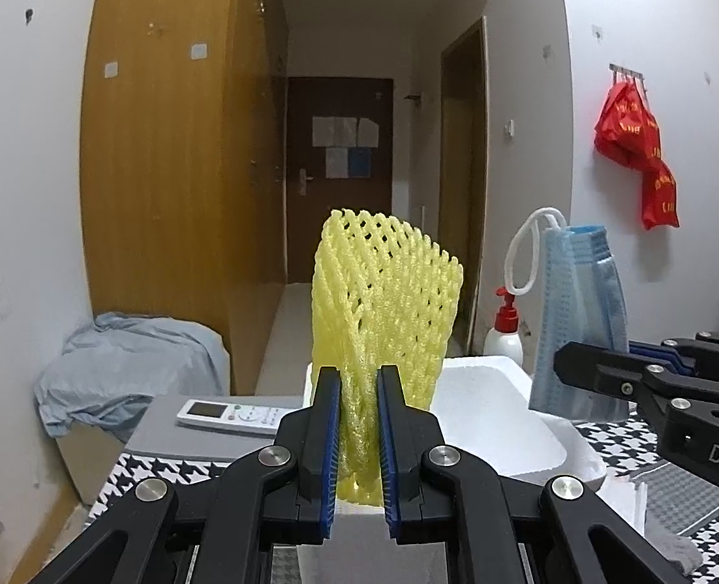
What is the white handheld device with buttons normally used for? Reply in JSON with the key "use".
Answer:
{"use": "controlling an appliance remotely"}
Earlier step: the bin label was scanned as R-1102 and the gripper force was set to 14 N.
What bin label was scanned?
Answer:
The scanned bin label was R-1102.
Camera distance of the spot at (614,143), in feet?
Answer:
3.9 ft
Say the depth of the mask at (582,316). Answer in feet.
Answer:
0.5 ft
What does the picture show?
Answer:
It shows two black robot grippers in a room, one holding a yellow foam net and the other a blue face mask.
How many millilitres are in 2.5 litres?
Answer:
There are 2,500 millilitres in 2.5 litres.
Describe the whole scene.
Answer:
An indoor room is seen from behind a black gripper holding a yellow foam net, with a second gripper at the right holding a blue face mask. A white container, a remote control and a pump bottle are nearby, around a table with a black-and-white patterned cloth. Behind them are a tall wooden cabinet, a dark door and red bags hanging on the wall.
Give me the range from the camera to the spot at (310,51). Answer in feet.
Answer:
11.2 ft
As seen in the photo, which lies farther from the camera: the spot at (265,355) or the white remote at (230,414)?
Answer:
the spot at (265,355)
